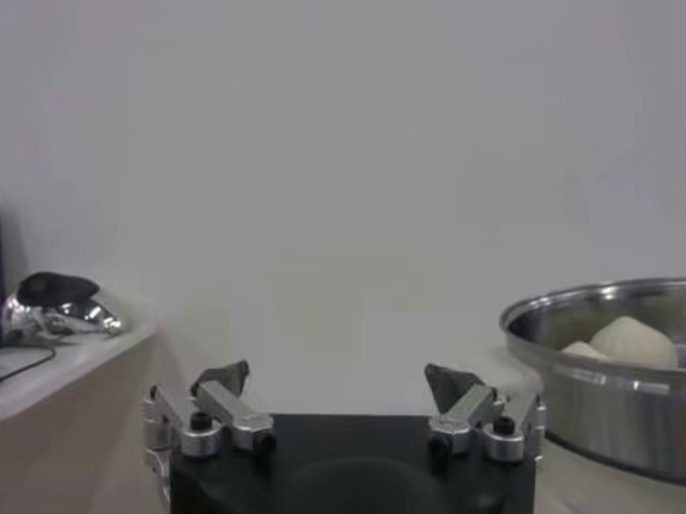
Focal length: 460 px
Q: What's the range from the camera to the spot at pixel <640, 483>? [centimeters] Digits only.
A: 29.9
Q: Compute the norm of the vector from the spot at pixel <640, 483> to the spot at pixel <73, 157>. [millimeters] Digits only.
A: 896
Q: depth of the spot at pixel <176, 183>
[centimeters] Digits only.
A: 77.9
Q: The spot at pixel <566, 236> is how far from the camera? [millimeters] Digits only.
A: 720
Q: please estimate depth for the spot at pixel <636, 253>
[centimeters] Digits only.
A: 71.0
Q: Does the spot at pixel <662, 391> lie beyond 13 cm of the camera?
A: Yes
